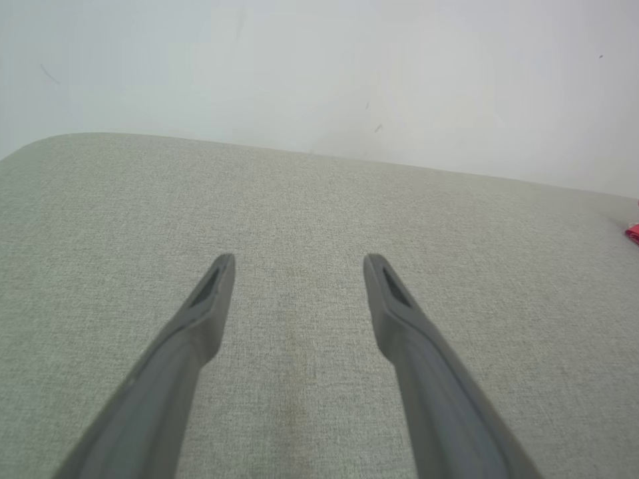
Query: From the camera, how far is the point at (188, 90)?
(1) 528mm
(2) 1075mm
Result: 1
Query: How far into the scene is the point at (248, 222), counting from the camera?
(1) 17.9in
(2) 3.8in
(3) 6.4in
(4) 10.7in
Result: 4
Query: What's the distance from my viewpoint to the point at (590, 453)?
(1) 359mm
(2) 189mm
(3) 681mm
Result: 2
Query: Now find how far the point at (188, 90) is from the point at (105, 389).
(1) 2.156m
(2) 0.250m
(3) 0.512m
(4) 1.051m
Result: 3
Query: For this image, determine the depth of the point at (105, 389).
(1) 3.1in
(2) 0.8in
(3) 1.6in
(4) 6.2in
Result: 4
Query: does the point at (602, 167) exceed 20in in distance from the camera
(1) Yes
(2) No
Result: 1
